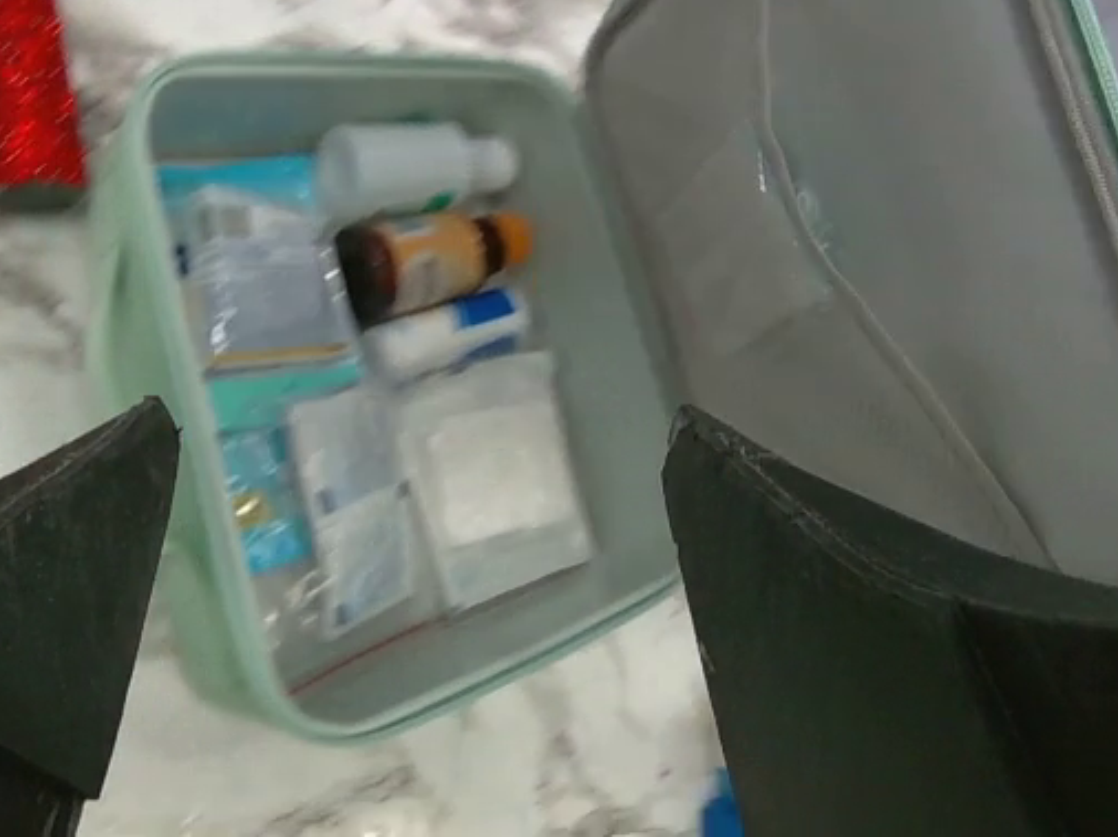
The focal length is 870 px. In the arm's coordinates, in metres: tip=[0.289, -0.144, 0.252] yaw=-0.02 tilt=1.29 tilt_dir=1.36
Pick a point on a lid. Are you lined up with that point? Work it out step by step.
Lid: pixel (853, 98)
Going straight down, the gripper lands at: (106, 545)
Error right in the picture ≈ 0.175 m
Error up in the picture ≈ 0.137 m
Picture right, in the arm's axes = (cos(yaw), sin(yaw)) = (cos(-0.02), sin(-0.02)) = (1.000, -0.020)
Picture up, in the arm's axes = (-sin(yaw), cos(yaw)) = (0.020, 1.000)
Move = error right × picture right + error up × picture up = 0.175 × (1.000, -0.020) + 0.137 × (0.020, 1.000) = (0.178, 0.134) m
Target = tip + move = (0.289, -0.144) + (0.178, 0.134) = (0.467, -0.010) m
Length of the move = √(0.178² + 0.134²) = 0.223 m
Lined up (within 0.02 m)? 0.223 ≥ 0.02, so no
